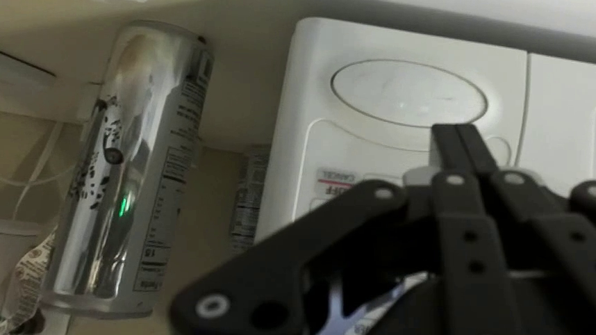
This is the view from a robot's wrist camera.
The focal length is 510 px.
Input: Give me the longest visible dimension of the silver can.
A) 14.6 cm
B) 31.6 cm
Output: A
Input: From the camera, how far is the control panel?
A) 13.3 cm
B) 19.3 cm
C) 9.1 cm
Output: B
